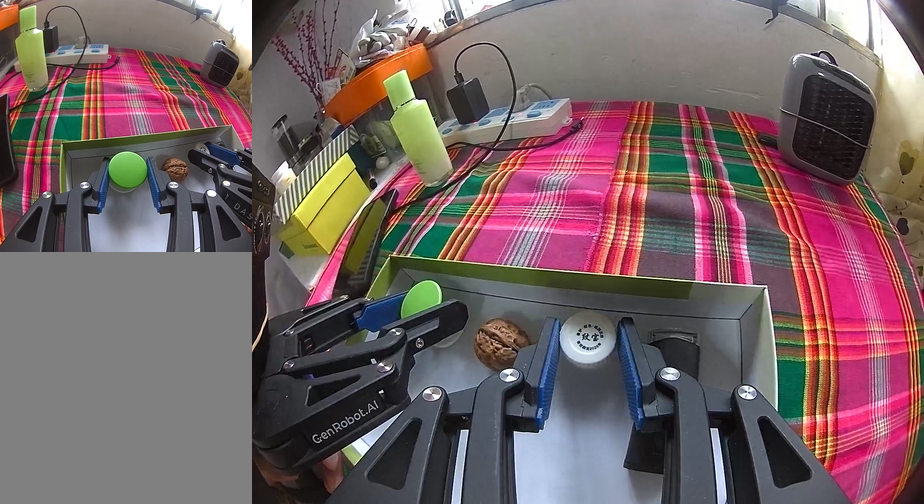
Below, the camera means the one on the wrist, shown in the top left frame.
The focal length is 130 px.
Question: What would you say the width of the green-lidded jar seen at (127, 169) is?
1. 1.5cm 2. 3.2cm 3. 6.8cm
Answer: 2.

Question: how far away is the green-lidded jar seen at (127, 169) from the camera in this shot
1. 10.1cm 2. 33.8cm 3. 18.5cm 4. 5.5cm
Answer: 1.

